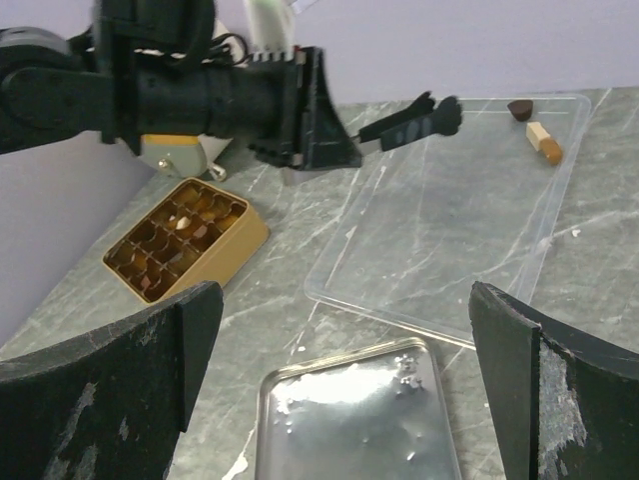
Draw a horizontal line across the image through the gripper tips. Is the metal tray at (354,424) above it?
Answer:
no
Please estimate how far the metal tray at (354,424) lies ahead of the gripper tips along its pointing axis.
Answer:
4.5 centimeters
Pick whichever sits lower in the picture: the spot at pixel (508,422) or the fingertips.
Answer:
the spot at pixel (508,422)
